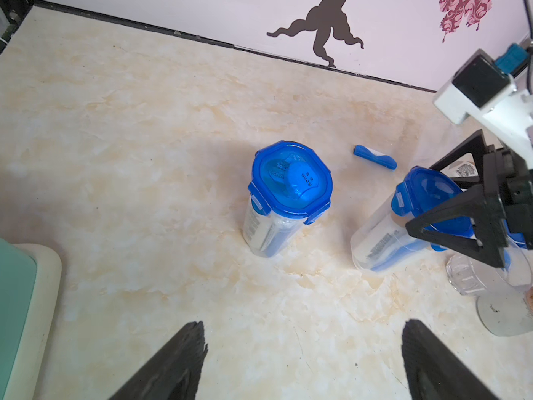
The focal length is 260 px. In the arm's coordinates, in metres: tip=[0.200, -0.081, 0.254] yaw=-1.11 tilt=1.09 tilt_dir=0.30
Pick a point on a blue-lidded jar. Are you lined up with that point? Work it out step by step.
Blue-lidded jar: at (291, 186)
Where the gripper would land if lowered straight down: (239, 363)
Gap right in the picture ≈ 0.019 m
Gap up in the picture ≈ 0.132 m
Picture right, in the arm's axes = (cos(yaw), sin(yaw)) = (cos(-1.11), sin(-1.11)) = (0.445, -0.896)
Picture up, in the arm's axes = (-sin(yaw), cos(yaw)) = (0.896, 0.445)
Move = gap right × picture right + gap up × picture up = 0.019 × (0.445, -0.896) + 0.132 × (0.896, 0.445) = (0.127, 0.042) m
Target = tip + move = (0.200, -0.081) + (0.127, 0.042) = (0.327, -0.039) m
Length of the move = √(0.127² + 0.042²) = 0.134 m
Lined up (within 0.02 m)? 0.134 ≥ 0.02, so no
